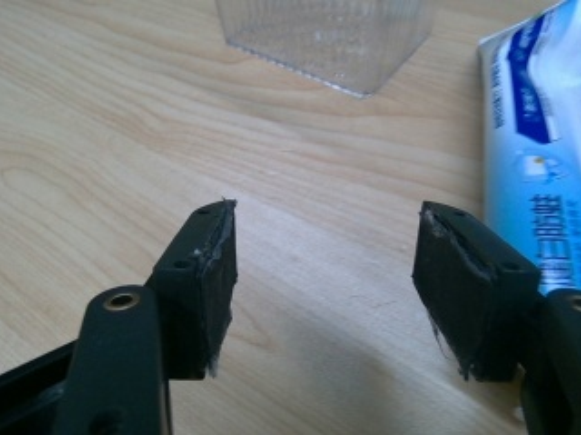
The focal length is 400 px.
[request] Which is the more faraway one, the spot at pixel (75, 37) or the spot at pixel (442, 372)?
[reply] the spot at pixel (75, 37)
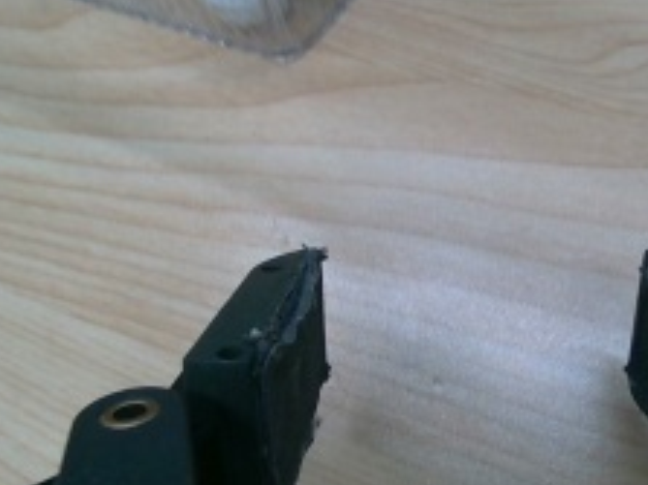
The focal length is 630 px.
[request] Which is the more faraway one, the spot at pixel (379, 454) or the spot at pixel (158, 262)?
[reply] the spot at pixel (158, 262)
